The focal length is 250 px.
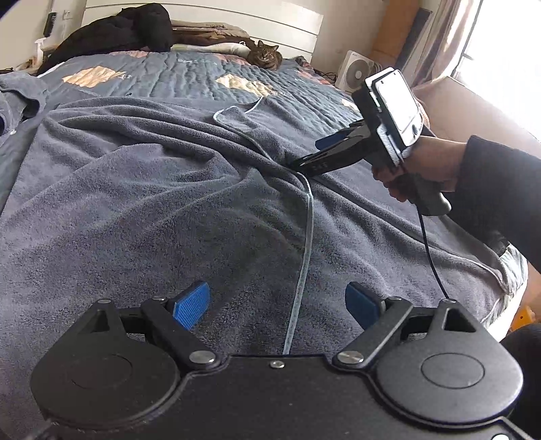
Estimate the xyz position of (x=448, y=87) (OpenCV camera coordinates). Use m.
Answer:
(1.150, -0.920, 1.231)

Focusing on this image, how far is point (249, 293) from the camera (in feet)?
0.633

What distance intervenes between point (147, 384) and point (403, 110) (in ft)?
0.941

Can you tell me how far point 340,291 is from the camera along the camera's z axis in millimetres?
231

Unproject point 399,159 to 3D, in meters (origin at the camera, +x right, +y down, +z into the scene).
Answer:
(0.130, -0.068, 0.243)

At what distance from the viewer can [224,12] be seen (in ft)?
3.904

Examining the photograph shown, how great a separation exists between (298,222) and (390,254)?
0.446ft

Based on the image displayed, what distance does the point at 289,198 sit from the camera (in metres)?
0.308

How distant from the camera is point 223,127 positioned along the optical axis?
391 mm

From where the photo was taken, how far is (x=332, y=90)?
1144 mm

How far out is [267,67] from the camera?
113.1cm

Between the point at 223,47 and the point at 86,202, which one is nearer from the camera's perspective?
the point at 86,202

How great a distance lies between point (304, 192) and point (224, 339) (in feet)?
0.685

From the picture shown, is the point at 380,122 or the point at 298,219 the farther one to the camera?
the point at 298,219

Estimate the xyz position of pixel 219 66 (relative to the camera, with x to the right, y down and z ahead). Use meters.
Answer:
(-0.245, -0.664, 0.904)

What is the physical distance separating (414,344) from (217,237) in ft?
0.626

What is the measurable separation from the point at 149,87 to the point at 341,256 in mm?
636

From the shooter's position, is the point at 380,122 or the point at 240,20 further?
the point at 240,20

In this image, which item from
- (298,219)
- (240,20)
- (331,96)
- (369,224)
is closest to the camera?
(298,219)

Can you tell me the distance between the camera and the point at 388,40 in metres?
1.496

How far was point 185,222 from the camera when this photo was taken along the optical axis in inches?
8.98

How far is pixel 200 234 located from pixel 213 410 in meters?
0.193

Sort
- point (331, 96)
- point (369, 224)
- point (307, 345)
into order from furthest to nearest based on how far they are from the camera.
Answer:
1. point (331, 96)
2. point (369, 224)
3. point (307, 345)
